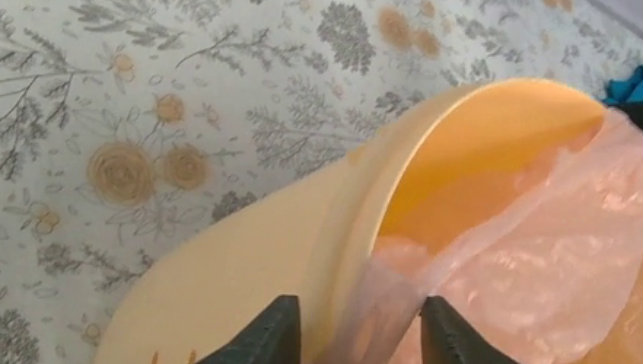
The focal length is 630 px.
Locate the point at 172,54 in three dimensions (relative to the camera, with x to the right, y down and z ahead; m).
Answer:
(-0.095, -0.082, 0.422)

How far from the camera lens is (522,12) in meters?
0.702

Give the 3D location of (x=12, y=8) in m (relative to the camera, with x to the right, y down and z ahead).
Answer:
(-0.171, -0.096, 0.369)

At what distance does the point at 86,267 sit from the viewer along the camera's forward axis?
14.00 inches

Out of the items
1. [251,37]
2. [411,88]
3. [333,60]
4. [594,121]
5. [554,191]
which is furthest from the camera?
[411,88]

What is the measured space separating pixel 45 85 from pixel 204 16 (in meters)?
0.122

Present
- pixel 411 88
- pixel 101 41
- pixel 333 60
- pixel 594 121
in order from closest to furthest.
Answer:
pixel 594 121, pixel 101 41, pixel 333 60, pixel 411 88

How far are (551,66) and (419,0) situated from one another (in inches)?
8.40

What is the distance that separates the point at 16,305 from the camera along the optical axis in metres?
0.330

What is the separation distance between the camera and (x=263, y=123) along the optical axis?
45.1cm

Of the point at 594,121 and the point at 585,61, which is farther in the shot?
the point at 585,61

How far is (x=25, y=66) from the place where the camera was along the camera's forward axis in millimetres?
366

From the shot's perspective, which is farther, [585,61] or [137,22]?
[585,61]

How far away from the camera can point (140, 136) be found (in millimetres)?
394

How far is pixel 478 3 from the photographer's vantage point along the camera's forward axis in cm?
65.1

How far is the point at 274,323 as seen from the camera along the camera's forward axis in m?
0.120

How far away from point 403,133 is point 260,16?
0.321m

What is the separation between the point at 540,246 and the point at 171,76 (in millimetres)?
288

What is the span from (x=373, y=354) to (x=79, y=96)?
29.2cm

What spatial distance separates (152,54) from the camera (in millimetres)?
414

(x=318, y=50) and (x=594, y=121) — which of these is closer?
(x=594, y=121)

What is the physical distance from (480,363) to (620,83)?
79.7 centimetres

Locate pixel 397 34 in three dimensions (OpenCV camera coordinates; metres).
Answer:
(0.069, -0.131, 0.562)
